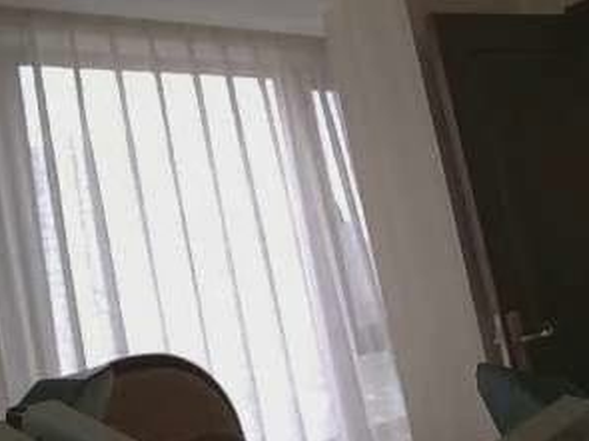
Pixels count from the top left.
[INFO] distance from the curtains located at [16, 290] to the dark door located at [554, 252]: 1.76 m
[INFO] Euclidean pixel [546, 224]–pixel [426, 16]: 0.78 m
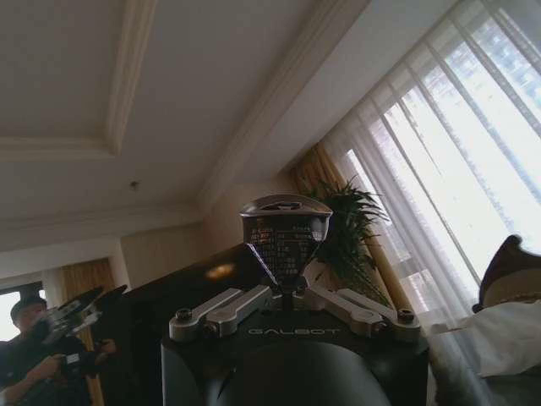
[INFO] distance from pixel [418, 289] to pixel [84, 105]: 2.76 m
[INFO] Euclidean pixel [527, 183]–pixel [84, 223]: 3.46 m
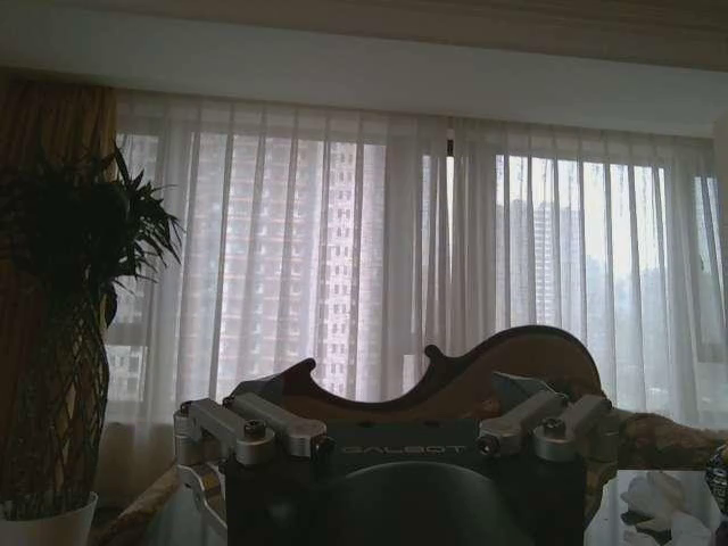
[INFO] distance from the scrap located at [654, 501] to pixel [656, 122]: 2.65 m
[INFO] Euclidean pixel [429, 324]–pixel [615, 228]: 1.37 m
